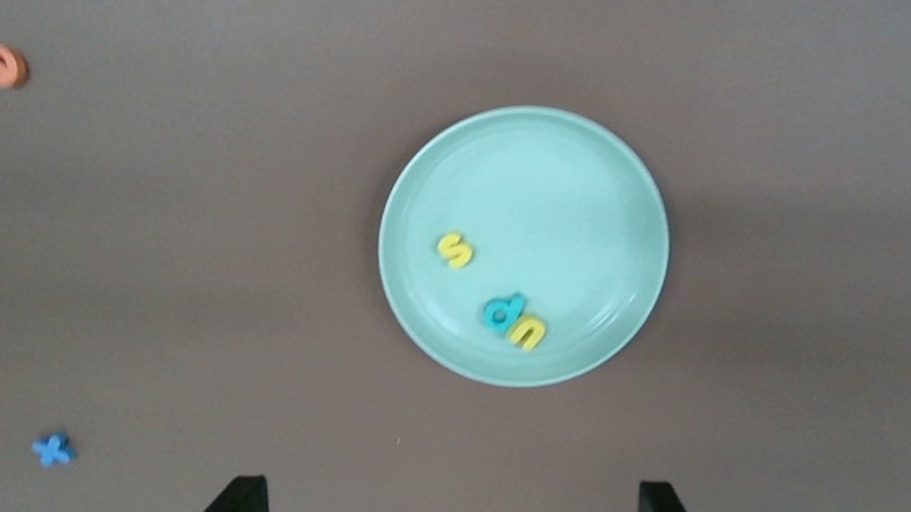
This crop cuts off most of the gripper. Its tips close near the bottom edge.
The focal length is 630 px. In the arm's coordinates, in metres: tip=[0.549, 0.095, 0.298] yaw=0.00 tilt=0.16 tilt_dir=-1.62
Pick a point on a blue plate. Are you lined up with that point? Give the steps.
Blue plate: at (555, 205)
Where the gripper would land: (483, 234)
Gap right in the image ≈ 0.051 m
Gap up in the image ≈ 0.020 m
Image right, in the arm's axes = (cos(yaw), sin(yaw)) = (cos(0.00), sin(0.00)) = (1.000, 0.000)
Image up, in the arm's axes = (-sin(yaw), cos(yaw)) = (0.000, 1.000)
Move = gap right × image right + gap up × image up = 0.051 × (1.000, 0.000) + 0.020 × (0.000, 1.000) = (0.051, 0.020) m
New position = tip + move = (0.549, 0.095) + (0.051, 0.020) = (0.600, 0.115) m
Distance to move = √(0.051² + 0.020²) = 0.055 m
Lined up (within 0.02 m)? 0.055 ≥ 0.02, so no
